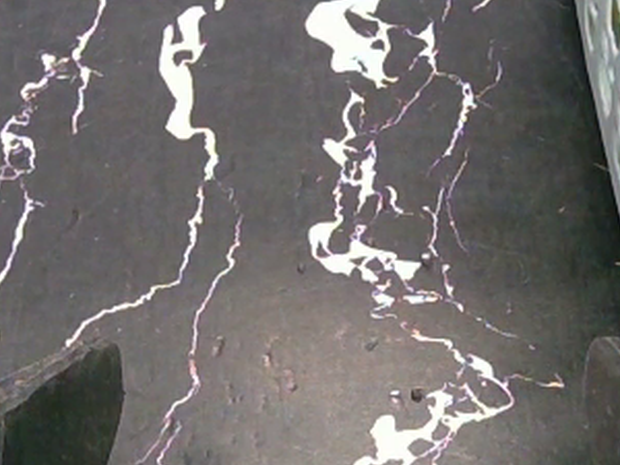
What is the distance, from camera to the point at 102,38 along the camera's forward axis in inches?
10.46

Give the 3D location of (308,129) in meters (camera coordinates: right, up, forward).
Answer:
(0.000, 0.030, 0.239)

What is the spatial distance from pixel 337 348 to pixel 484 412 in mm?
40

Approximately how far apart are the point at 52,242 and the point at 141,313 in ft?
0.113

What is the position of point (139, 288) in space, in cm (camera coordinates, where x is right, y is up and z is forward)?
(-4.4, -1.5, 21.8)

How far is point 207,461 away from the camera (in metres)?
0.193

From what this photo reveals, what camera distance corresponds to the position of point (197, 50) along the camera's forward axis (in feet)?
0.850

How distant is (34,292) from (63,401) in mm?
104

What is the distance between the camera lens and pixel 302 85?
0.248 metres

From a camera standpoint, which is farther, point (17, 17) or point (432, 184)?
point (17, 17)

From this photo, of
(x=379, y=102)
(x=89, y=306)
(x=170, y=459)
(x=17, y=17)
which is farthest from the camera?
(x=17, y=17)

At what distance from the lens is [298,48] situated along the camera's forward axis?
0.838ft

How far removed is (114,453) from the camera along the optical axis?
196 millimetres

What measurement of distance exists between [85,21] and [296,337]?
0.132 meters

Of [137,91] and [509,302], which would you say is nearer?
[509,302]

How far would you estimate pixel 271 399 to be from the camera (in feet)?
0.652

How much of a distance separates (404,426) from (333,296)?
0.039 meters

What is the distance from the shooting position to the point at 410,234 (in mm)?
218

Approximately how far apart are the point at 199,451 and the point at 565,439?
86 mm

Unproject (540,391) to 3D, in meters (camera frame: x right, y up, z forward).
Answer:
(0.056, -0.039, 0.191)

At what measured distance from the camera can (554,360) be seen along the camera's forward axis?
195 mm

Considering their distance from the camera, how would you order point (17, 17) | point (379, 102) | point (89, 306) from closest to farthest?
point (89, 306) < point (379, 102) < point (17, 17)
